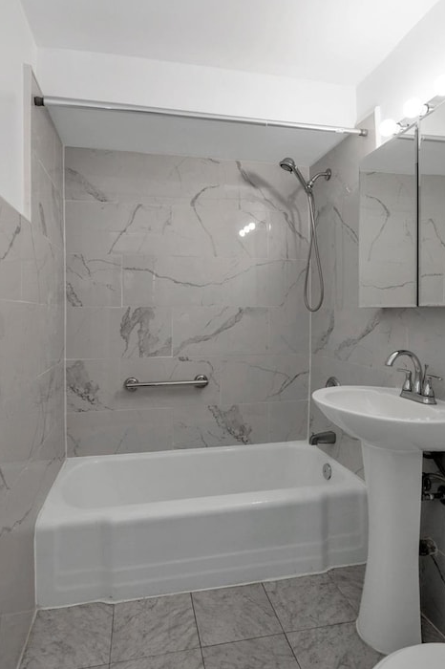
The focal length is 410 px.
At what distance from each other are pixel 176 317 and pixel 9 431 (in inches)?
52.0

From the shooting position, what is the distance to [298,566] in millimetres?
1992

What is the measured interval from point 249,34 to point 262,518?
218cm

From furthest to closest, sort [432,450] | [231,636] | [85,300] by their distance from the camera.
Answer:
[85,300]
[231,636]
[432,450]

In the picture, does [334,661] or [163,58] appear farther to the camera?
[163,58]

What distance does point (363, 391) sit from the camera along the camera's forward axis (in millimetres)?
1770

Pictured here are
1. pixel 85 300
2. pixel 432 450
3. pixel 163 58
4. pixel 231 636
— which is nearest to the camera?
pixel 432 450

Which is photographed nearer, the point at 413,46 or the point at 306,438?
the point at 413,46

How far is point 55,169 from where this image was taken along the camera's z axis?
85.1 inches

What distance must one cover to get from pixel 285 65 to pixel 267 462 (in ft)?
7.34

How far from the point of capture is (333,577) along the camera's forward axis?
1978 mm

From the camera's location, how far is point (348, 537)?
2067 millimetres

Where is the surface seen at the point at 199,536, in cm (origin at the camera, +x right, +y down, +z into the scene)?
(-11, 91, 189)

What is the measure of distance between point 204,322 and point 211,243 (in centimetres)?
50

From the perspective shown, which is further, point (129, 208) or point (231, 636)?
point (129, 208)

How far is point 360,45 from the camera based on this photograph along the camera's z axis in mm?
1828

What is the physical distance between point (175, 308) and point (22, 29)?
4.95ft

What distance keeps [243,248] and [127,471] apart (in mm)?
1540

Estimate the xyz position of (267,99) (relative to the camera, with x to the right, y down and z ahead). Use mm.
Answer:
(236, -1225, 2100)

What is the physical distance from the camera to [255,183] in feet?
8.54

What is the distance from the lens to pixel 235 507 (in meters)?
1.92

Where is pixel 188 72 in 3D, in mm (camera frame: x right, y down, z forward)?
(-170, -1309, 2000)

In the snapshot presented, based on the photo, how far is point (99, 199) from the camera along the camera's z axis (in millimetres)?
2413
